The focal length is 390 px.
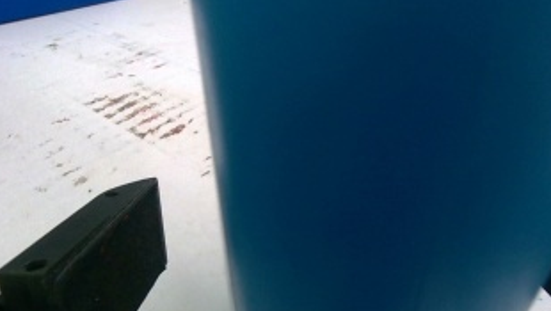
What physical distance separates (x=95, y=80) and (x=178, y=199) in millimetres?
147

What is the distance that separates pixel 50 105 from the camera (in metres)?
0.247

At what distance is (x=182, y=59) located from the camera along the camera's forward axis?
0.305 metres

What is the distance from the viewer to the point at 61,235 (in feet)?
0.229

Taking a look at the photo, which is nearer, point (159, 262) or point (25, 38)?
point (159, 262)

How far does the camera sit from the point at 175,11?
1.348 feet

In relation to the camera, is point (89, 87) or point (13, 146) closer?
point (13, 146)

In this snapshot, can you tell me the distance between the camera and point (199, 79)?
278mm

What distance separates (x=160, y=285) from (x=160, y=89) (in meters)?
0.158

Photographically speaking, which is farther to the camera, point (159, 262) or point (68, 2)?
point (68, 2)

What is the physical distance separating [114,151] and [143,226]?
0.134 metres

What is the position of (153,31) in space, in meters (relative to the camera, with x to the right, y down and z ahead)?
(-0.109, -0.112, 0.361)

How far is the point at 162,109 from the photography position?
0.793 ft

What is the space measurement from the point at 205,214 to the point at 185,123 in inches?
3.07

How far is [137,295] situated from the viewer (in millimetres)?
83

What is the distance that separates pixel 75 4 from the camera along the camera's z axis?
412 mm

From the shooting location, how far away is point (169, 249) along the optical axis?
152 millimetres

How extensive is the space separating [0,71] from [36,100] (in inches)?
2.45

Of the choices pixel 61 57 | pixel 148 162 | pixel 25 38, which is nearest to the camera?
pixel 148 162

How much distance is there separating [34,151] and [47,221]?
58mm

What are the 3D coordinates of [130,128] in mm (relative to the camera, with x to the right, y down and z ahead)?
(-81, -15, 225)

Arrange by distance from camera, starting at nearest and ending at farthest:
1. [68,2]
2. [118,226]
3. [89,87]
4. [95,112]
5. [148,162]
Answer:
[118,226] < [148,162] < [95,112] < [89,87] < [68,2]

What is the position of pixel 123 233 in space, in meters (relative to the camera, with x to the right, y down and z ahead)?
(-0.029, 0.015, 0.077)
